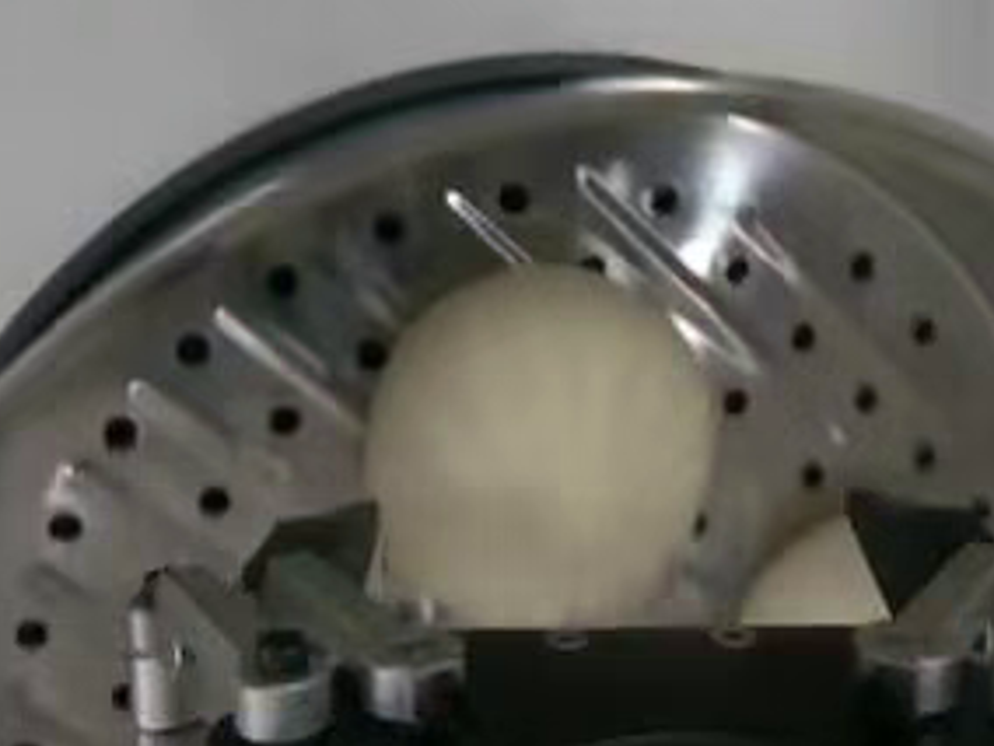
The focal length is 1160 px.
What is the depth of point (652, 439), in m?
0.23
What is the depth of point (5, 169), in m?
0.36
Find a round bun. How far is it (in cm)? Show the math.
Position in the image: (540, 450)
Edges: (365, 446), (719, 446)
Size in the image = 719 − 365 = 354 px
True size ≈ 7.3 cm
Depth = focal length × true size / size in the image = 1160 × 7.3 / 354 = 23.9 cm
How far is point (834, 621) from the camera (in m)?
0.28
